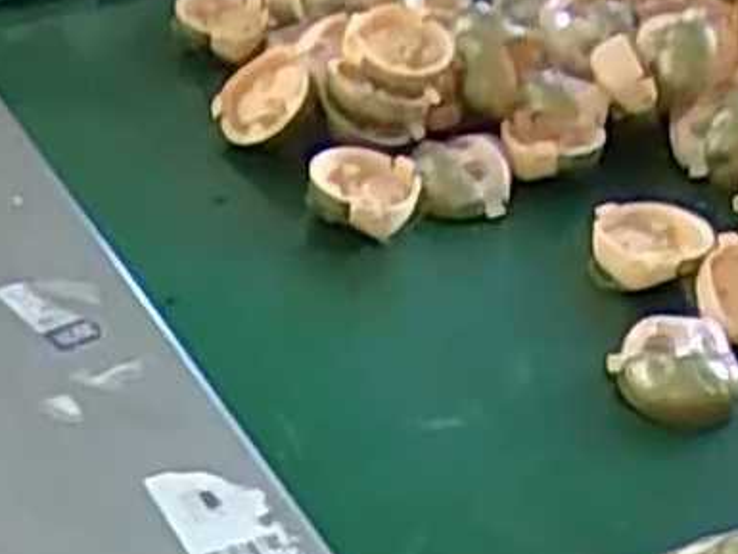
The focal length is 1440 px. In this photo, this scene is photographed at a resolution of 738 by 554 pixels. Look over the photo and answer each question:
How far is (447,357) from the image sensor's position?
575 millimetres

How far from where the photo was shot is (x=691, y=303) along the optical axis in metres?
0.600

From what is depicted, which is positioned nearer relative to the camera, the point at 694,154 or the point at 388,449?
the point at 388,449

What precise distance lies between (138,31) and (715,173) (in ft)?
1.233

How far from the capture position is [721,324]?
1.938 ft

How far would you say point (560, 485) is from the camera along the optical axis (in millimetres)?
535

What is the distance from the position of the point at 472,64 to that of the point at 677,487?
24.6cm

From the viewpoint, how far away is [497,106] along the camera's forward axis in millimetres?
708

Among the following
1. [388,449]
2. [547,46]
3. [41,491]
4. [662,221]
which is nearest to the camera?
[41,491]

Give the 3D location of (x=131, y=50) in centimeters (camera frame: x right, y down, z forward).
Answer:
(-14.4, -13.7, 88.6)

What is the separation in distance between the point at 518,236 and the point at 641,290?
65mm

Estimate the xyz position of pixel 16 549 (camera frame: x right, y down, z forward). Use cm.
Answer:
(-10.6, 8.2, 42.7)

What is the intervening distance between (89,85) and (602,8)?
335 millimetres

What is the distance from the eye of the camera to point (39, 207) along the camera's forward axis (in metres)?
0.573

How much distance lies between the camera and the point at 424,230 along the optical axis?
0.647 m

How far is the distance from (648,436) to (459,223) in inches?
5.44

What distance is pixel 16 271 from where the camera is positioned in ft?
1.764

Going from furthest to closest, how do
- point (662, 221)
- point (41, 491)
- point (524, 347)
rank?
1. point (662, 221)
2. point (524, 347)
3. point (41, 491)

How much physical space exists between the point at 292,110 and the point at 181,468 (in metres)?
0.270

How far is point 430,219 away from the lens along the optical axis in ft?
2.132

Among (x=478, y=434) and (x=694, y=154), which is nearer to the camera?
(x=478, y=434)

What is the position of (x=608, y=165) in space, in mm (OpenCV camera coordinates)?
(114, -52, 697)

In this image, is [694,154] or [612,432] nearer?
[612,432]
